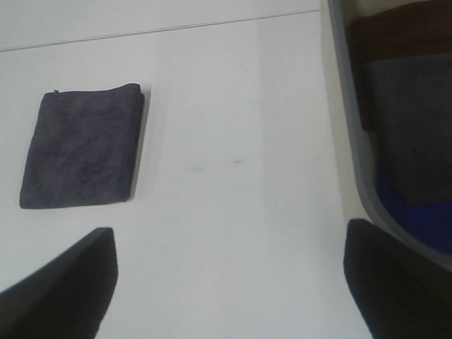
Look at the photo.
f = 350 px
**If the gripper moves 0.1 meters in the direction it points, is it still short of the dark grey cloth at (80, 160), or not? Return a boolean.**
True

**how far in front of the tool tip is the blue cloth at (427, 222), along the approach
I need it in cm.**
21.8 centimeters.

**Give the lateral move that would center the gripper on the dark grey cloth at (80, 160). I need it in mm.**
About 187 millimeters to the left.

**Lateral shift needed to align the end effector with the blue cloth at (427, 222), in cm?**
About 21.4 centimeters to the right, I think.

